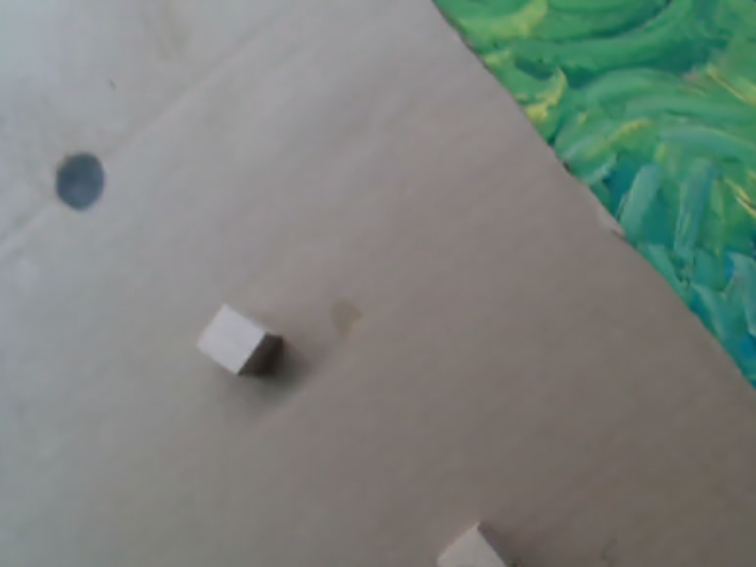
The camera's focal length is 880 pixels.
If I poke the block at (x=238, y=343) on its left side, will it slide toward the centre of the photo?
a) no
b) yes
b
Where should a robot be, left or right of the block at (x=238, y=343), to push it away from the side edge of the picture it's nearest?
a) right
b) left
b
